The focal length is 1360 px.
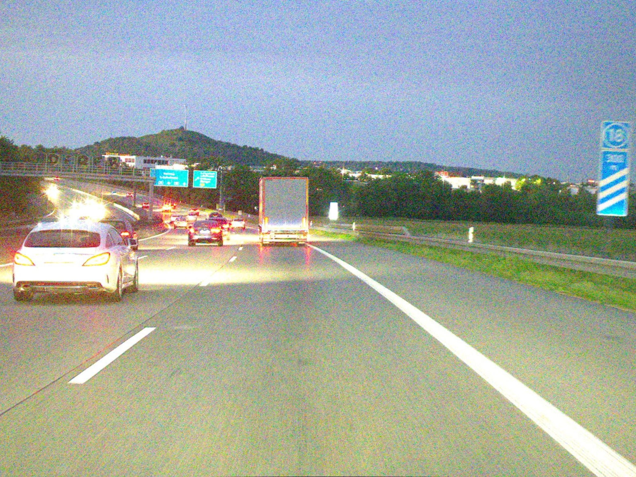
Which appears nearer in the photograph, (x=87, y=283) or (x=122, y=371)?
(x=122, y=371)

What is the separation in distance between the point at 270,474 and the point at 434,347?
836cm

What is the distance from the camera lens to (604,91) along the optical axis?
31372 millimetres

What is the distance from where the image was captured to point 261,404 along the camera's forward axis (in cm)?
1116

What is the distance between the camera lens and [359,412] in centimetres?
1063

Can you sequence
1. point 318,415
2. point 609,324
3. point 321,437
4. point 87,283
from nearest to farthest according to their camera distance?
point 321,437, point 318,415, point 609,324, point 87,283

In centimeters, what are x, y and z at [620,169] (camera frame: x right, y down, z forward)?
(697, -159, 3135)

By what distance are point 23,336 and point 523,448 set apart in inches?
386

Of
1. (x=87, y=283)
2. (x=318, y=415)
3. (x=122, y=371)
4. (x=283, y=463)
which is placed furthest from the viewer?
(x=87, y=283)

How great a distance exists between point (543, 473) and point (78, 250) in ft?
48.5

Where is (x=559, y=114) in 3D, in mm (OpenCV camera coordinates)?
(5581, -2850, 31516)

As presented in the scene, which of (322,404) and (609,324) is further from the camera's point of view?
(609,324)

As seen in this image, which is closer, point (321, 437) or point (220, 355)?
point (321, 437)

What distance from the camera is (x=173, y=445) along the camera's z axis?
910 centimetres

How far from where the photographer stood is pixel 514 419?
33.6 ft

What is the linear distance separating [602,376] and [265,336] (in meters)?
5.57

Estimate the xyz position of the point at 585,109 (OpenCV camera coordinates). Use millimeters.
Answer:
(6169, -2942, 31340)

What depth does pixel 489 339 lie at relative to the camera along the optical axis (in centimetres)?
1731

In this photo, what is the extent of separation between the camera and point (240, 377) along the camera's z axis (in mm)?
13124

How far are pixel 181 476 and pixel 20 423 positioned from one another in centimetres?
234

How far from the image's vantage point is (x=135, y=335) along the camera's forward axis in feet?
57.6

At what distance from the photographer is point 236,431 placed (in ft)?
32.1

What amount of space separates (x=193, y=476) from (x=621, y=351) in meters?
8.85
